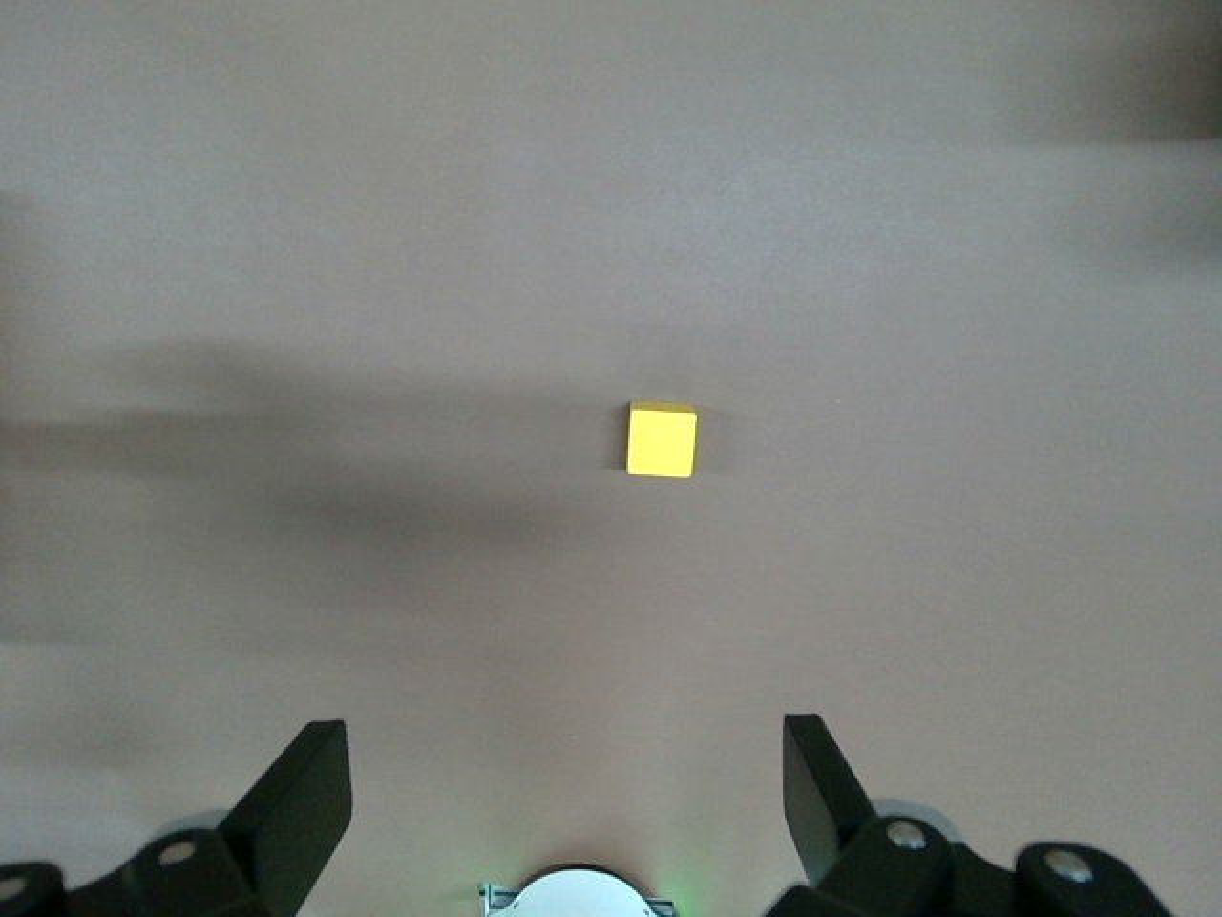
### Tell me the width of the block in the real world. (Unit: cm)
5.3 centimetres.

